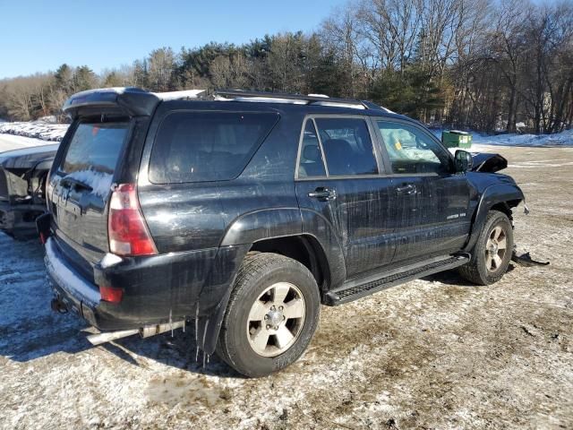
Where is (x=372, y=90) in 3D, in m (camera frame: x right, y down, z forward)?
(8.08, -11.68, 40.72)

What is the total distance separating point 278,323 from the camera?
3.00m

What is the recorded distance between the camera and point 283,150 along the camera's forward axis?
3055 millimetres

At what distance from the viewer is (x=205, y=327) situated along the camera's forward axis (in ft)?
8.99

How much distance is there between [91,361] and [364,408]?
1.95 meters

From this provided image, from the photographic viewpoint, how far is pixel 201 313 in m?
2.69

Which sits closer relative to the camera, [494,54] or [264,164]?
[264,164]

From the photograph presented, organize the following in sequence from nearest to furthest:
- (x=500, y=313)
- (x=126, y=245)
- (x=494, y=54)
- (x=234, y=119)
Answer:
(x=126, y=245) < (x=234, y=119) < (x=500, y=313) < (x=494, y=54)

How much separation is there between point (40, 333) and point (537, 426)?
3.57 metres

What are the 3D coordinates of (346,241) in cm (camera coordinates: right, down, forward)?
(46, 20, 334)

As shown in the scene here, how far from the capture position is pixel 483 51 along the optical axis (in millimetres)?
48750

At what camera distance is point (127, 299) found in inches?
96.0

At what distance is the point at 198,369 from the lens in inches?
120

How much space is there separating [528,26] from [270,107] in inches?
2049

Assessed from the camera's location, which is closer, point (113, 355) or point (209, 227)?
point (209, 227)

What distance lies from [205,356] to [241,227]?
1.09 meters

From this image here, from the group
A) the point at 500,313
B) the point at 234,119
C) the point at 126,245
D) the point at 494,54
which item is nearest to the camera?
the point at 126,245

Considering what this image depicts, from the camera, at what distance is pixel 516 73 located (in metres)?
44.5

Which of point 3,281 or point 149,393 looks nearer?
point 149,393

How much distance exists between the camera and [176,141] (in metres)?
2.62

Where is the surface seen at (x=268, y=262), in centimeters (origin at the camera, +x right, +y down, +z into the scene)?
(-12, 31, 288)

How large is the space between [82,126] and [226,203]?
4.82 ft

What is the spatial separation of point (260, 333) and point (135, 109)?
1.62 m
